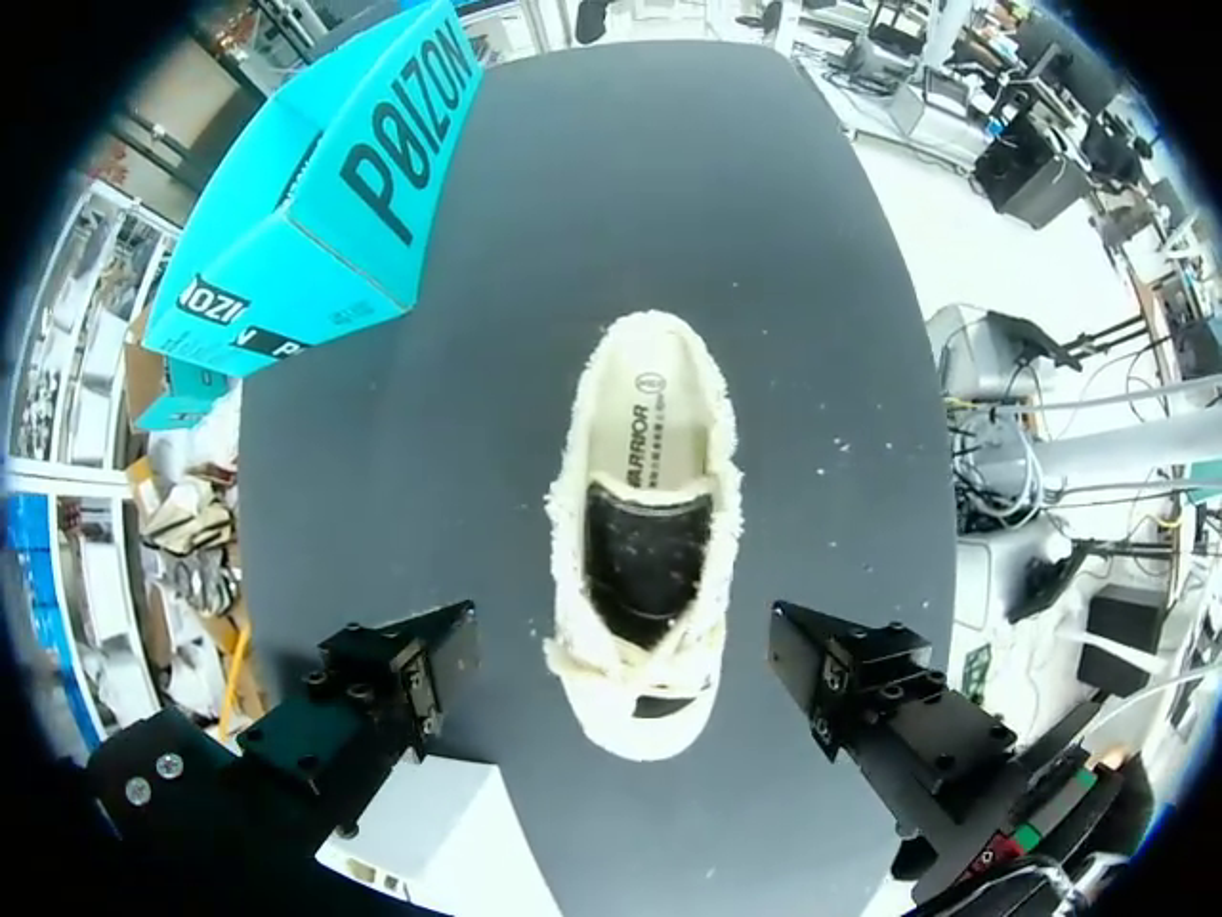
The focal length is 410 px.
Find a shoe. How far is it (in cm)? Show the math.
Pixel: (642, 497)
Endpoints: (552, 534), (737, 537)
Size in pixels = √((737 - 552)² + (537 - 534)²) = 185 px
Real size ≈ 7.2 cm
Distance from the camera = focal length × real size / size in pixels = 410 × 7.2 / 185 = 16.0 cm
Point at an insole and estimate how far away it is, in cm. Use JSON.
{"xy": [652, 419], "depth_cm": 22.2}
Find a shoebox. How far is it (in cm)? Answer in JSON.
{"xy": [316, 276], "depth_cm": 19.0}
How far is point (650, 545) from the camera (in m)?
0.172
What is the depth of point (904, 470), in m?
0.242
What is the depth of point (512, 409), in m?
0.260
